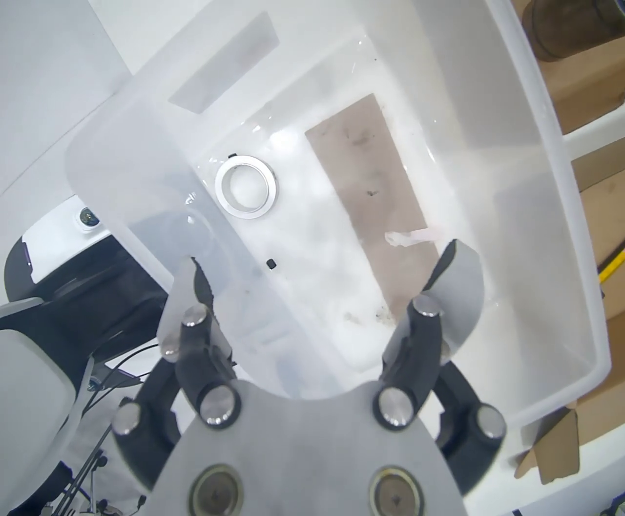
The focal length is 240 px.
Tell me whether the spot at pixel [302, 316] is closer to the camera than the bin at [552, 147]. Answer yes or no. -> no
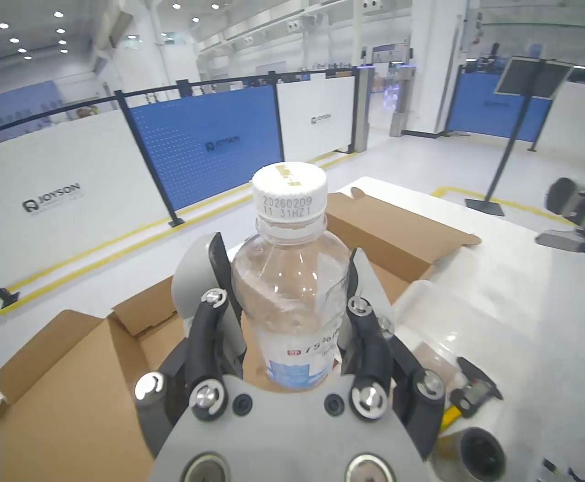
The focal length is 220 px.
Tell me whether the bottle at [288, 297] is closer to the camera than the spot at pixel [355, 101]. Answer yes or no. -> yes
